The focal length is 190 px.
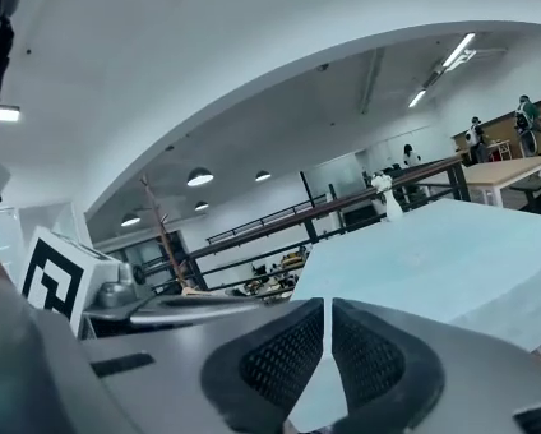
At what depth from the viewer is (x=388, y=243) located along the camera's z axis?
0.776 metres

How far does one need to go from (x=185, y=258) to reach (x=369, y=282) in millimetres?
1446

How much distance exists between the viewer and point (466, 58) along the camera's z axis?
1.731 metres

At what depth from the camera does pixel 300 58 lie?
1.216 meters

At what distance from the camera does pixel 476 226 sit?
47.0 cm

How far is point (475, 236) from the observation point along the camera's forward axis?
429mm

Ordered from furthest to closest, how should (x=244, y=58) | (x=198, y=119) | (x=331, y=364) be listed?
1. (x=198, y=119)
2. (x=244, y=58)
3. (x=331, y=364)

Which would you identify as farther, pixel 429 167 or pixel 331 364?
pixel 429 167

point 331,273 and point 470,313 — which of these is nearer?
point 470,313

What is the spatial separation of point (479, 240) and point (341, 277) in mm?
524

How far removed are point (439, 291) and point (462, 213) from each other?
601 mm

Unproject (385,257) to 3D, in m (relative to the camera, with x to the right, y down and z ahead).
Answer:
(0.446, 0.170, 0.668)

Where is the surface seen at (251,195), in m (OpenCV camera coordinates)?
(-0.686, -0.760, 7.251)

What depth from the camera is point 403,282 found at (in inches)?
18.35

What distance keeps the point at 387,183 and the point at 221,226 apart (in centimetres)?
737.3

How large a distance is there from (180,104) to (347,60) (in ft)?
10.838

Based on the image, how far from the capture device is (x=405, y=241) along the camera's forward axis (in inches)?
27.58

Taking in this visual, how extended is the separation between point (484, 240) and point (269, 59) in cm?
179.4

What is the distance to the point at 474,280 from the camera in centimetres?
29.5

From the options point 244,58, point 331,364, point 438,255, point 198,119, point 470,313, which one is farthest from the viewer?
point 198,119

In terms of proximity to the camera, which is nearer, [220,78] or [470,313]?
[470,313]

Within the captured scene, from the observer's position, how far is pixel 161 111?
1.785m

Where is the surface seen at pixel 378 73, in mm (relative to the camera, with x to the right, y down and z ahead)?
(2255, -3334, 3265)
